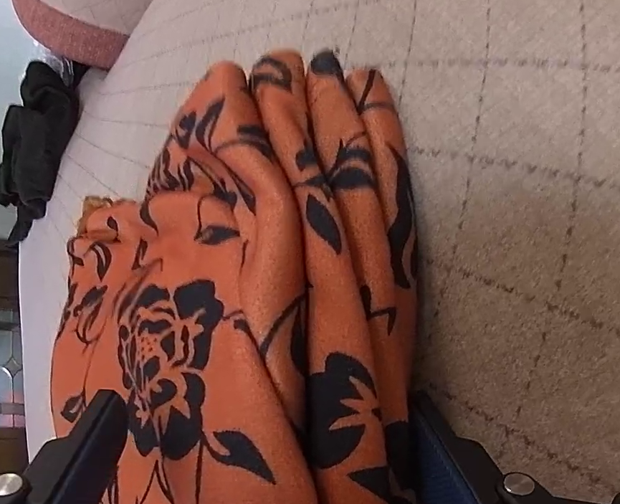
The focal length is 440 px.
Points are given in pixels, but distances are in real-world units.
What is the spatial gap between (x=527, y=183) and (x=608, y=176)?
0.02 meters

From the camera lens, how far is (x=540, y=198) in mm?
101

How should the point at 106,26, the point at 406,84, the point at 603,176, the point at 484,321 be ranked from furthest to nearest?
the point at 106,26 > the point at 406,84 > the point at 484,321 > the point at 603,176

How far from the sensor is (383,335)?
0.11 meters

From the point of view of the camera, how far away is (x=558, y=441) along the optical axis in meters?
0.09

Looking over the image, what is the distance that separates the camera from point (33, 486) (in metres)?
0.07

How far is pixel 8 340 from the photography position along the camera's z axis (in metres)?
1.03

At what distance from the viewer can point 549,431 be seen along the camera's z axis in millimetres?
89

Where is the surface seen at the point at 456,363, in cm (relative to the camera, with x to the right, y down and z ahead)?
(4.1, 3.0, 11.3)

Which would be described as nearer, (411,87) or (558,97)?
(558,97)

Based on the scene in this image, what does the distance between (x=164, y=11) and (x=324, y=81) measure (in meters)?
0.31

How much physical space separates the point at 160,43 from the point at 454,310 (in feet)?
1.11

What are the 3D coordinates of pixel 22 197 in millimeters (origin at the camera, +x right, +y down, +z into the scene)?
(-444, -91, 583)

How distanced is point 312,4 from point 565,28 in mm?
123

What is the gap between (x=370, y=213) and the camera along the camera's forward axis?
0.383ft

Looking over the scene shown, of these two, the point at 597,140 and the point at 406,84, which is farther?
the point at 406,84

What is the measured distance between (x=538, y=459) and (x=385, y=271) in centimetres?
6.3

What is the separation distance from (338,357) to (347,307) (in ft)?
0.04

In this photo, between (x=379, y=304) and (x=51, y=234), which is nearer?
(x=379, y=304)

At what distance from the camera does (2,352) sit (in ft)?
3.30

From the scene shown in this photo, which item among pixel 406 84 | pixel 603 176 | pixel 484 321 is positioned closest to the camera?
pixel 603 176

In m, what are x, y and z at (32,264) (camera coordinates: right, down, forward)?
(-0.515, 0.020, 0.710)

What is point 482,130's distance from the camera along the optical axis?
115mm
